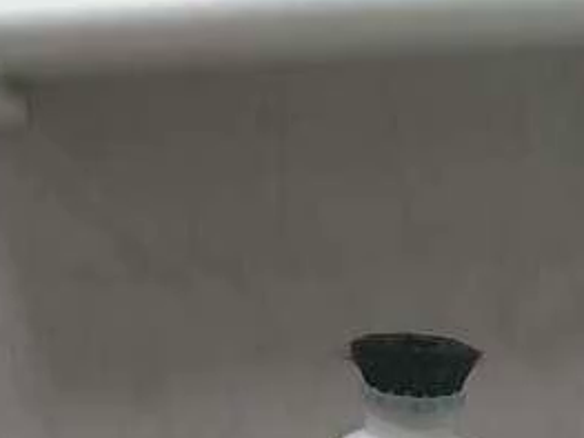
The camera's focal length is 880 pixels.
nearest pick (pixel (578,225), the black cap at (414,365))	the black cap at (414,365)
measured depth of pixel (61,105)	39.7 cm
true distance pixel (229,161) to pixel (136,365)	9.9 cm
sensor-to-pixel (371,138) distance	38.6 cm
pixel (338,154) depth	38.7 cm
depth reading for pixel (514,98)	38.3 cm
pixel (136,365) camera depth	38.9 cm
pixel (229,161) depth	39.0 cm
